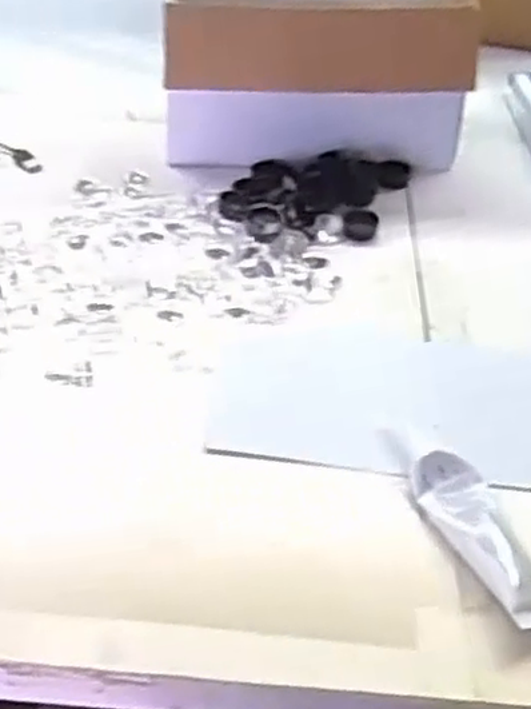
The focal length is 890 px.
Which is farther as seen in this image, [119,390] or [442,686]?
[119,390]

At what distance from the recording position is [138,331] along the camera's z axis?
0.575m

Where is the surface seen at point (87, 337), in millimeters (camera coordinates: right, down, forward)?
(-115, -11, 570)

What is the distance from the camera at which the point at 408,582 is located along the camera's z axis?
45.6cm

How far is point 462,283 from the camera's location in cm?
63.7

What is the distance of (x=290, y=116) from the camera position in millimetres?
739

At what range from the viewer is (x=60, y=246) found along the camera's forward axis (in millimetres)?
627

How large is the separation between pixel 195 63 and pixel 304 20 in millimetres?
85

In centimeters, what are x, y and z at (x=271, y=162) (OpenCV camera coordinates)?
(0.5, -15.5, 72.4)

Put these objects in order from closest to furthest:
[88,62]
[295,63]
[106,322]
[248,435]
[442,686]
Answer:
[442,686] < [248,435] < [106,322] < [295,63] < [88,62]

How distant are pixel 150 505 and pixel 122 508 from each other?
0.049 feet

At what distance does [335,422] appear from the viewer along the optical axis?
1.717ft

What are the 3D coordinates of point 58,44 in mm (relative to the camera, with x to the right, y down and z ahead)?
(-218, -326, 934)

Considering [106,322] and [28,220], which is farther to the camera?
[28,220]

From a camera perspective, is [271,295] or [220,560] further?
[271,295]

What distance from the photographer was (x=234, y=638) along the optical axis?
0.421 metres

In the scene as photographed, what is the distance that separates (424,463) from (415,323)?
0.464 ft

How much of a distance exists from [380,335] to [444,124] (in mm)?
247

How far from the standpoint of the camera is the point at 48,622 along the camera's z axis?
417mm

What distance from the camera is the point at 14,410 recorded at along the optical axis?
0.519 m

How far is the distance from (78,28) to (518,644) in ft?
2.606

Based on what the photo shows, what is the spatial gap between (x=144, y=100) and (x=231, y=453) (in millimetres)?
459

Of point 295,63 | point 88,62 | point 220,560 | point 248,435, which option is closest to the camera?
point 220,560
